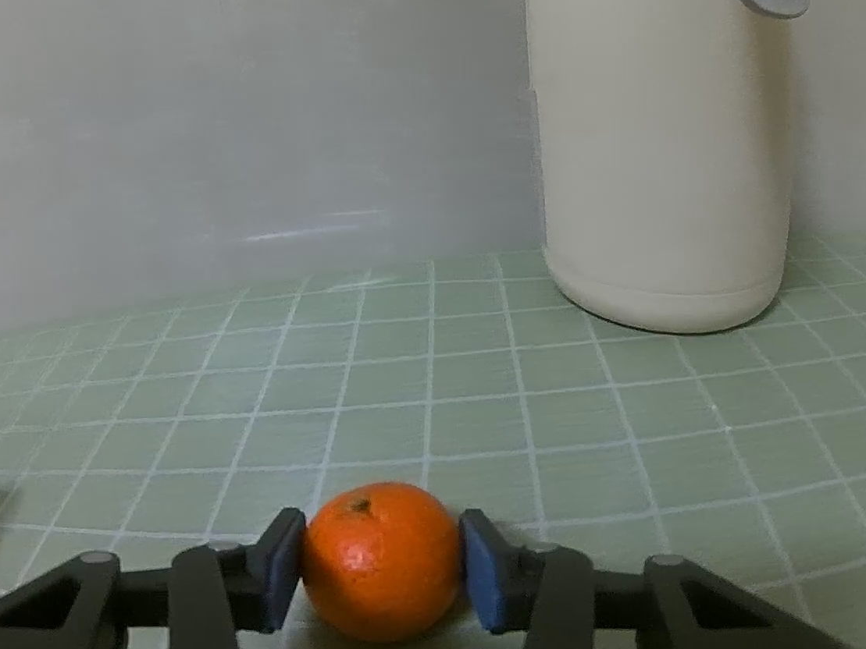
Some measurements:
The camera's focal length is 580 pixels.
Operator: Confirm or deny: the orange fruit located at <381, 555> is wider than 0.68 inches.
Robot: Yes.
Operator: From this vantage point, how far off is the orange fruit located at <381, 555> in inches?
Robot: 4.5
